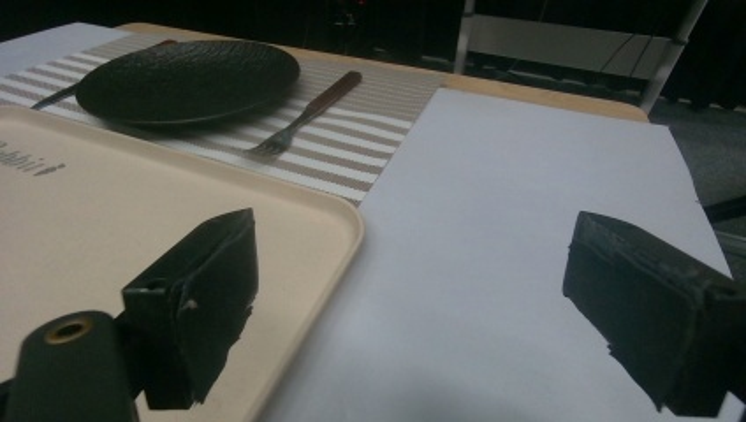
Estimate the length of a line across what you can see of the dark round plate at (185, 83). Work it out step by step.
Actual size ≈ 20.4 cm
Edge pixels: (76, 93), (298, 71)
Apparent size = √((298 - 76)² + (93 - 71)²) = 223 px
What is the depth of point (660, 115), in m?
1.732
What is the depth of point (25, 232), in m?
0.240
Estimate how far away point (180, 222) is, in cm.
24.9
